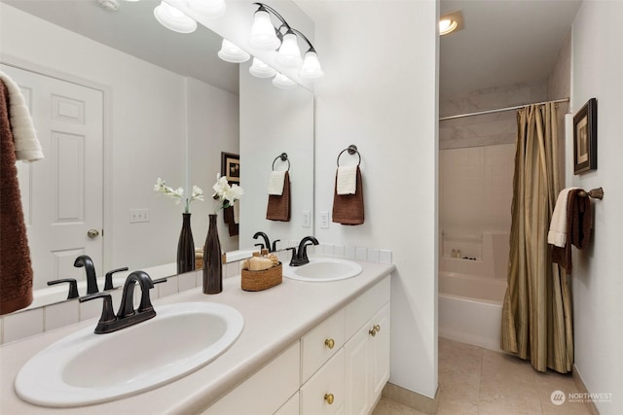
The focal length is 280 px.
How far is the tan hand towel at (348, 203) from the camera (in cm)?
174.9
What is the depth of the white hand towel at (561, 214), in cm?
170.4
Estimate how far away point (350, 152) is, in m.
1.802
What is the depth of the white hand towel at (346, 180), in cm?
174.2
